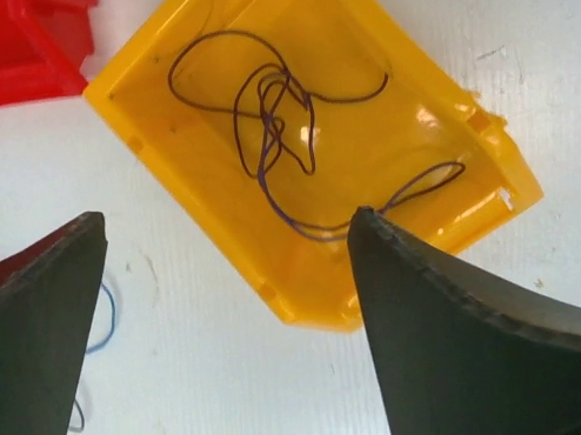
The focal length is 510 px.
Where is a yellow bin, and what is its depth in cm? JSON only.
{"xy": [287, 112], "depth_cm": 28.4}
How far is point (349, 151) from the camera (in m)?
0.279
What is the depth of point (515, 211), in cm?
23.0
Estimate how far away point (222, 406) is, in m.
0.332
